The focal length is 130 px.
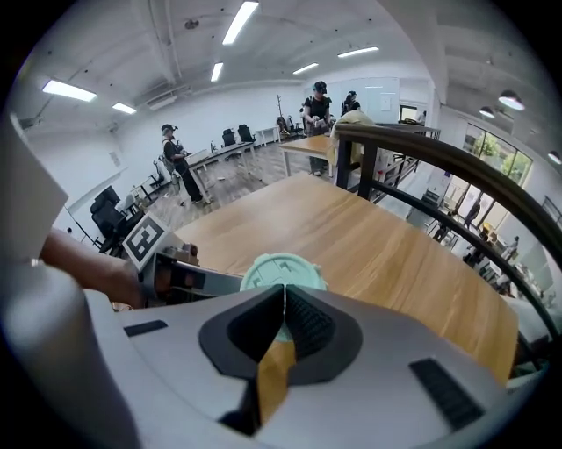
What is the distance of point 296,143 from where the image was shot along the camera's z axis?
1.40 metres

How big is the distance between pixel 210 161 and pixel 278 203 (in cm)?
196.8

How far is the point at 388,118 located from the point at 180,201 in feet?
19.78

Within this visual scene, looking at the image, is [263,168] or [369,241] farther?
[263,168]

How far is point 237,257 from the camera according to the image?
1.225ft

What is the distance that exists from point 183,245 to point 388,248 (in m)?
0.47

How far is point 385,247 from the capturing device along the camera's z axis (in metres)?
0.31

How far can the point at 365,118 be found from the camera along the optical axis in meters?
0.45

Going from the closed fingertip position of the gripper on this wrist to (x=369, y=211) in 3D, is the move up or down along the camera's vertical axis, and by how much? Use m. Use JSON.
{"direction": "up", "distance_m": 0.084}

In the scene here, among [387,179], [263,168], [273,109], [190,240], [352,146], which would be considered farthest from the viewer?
[273,109]

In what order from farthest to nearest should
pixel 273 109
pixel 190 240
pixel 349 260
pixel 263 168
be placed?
pixel 273 109, pixel 263 168, pixel 190 240, pixel 349 260

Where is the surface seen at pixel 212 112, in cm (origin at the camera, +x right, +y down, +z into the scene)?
(-259.7, -389.0, 363.1)

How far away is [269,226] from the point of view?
450 millimetres

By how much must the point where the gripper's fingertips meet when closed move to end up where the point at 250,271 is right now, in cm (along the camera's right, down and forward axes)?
(-3.2, 0.6, 3.7)

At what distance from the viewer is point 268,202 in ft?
1.86

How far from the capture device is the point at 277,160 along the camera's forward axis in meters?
3.35

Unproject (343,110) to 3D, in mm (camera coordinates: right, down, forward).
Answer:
(1362, -2568, 2393)

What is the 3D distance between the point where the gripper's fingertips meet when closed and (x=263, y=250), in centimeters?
28.1

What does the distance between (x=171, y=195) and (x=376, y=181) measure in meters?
4.61

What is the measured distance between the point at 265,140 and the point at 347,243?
587.4 cm

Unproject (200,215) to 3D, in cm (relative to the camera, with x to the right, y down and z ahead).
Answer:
(-146.7, -9.0, 207.5)

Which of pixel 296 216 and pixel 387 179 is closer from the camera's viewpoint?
pixel 296 216

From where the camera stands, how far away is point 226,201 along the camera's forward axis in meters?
2.24

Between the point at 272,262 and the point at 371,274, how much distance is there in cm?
26.2

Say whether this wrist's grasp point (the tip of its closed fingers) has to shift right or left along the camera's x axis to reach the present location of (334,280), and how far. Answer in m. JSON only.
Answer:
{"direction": "right", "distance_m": 0.121}

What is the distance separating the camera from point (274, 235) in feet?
1.37

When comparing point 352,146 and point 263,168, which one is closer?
point 352,146
